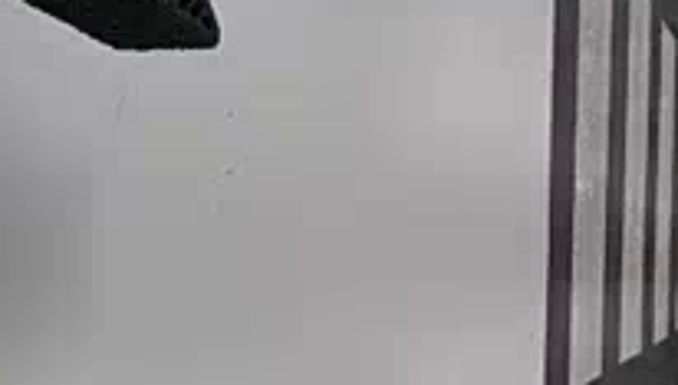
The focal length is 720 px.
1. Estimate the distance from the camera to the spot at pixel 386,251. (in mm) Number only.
403
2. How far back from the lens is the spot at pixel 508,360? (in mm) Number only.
543
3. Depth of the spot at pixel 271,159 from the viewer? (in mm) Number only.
328
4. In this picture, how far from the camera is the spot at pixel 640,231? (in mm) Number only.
4083
